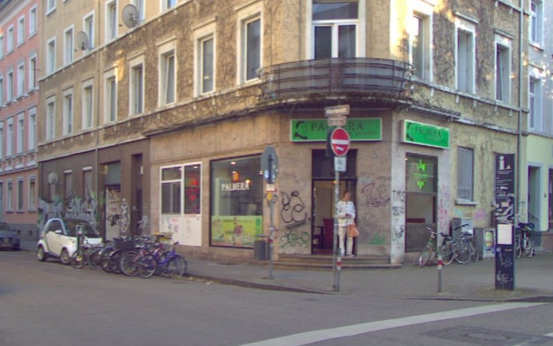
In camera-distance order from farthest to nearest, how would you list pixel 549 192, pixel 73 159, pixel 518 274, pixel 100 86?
pixel 73 159
pixel 100 86
pixel 549 192
pixel 518 274

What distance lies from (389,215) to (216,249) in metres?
5.70

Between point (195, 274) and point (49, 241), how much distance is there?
6892 millimetres

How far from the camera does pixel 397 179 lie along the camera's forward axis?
1805cm

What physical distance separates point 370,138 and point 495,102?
6906 mm

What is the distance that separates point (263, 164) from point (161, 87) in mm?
9539

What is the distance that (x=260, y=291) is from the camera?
43.8ft

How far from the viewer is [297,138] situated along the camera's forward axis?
706 inches

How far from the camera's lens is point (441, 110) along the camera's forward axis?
19516mm

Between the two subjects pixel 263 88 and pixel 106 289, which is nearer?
pixel 106 289

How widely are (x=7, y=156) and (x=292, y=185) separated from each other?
1055 inches

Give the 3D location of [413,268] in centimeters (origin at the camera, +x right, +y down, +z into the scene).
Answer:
(357, 243, 1701)

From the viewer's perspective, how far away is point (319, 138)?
18.0m

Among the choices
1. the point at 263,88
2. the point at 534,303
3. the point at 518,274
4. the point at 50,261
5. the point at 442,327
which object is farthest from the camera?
the point at 50,261

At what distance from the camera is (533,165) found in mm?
26212

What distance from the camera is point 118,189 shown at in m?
28.2

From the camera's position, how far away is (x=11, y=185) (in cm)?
3788

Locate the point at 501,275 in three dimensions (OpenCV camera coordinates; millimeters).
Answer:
(4775, 2143, 14084)

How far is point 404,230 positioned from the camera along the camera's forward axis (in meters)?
18.2

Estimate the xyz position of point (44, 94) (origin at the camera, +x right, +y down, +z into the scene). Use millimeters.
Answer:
(-12708, -4194, 33500)

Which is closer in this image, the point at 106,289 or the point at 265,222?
the point at 106,289

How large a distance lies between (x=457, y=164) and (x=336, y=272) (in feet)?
26.6

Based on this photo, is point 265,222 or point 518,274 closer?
point 518,274
